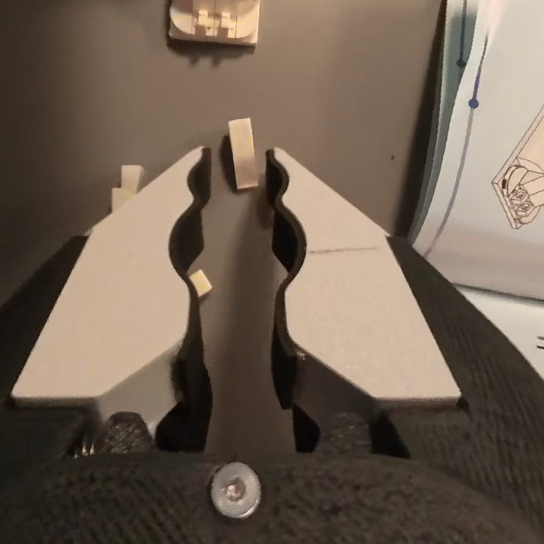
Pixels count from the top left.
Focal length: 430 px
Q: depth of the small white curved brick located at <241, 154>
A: approx. 5.9 inches
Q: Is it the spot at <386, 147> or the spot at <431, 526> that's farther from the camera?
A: the spot at <386, 147>
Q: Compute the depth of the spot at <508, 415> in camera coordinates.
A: approx. 2.7 inches
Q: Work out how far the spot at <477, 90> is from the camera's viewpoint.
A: approx. 5.4 inches
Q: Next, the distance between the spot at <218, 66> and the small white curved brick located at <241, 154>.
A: approx. 1.4 inches
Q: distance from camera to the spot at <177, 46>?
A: approx. 5.7 inches
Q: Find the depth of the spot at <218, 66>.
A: approx. 5.8 inches
